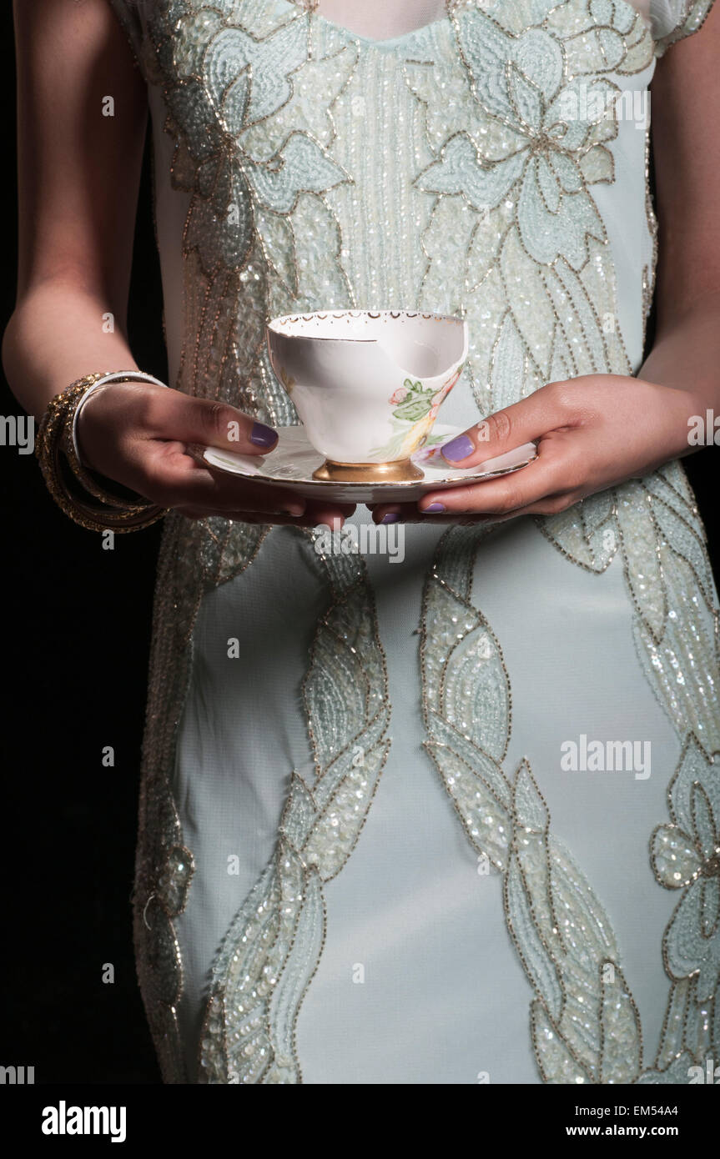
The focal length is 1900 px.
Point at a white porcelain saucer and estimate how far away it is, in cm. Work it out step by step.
Pixel: (309, 460)
Opposite edges: (195, 455), (526, 465)
Apparent size = √((526 - 195)² + (465 - 455)²) = 331 px
Real size ≈ 13.1 cm
Depth = focal length · real size / apparent size = 1900 · 13.1 / 331 = 75.2 cm
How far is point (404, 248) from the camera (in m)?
0.87
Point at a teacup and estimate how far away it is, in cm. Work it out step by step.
Pixel: (366, 383)
Opposite edges: (279, 379), (452, 383)
Apparent size = √((452 - 279)² + (383 - 379)²) = 173 px
Real size ≈ 7.0 cm
Depth = focal length · real size / apparent size = 1900 · 7.0 / 173 = 76.9 cm
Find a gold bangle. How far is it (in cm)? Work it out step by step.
Pixel: (71, 467)
Opposite edges: (49, 403), (121, 532)
Apparent size = √((121 - 49)² + (532 - 403)²) = 148 px
Real size ≈ 7.1 cm
Depth = focal length · real size / apparent size = 1900 · 7.1 / 148 = 91.1 cm
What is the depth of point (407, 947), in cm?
86.4
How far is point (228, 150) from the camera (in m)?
0.87
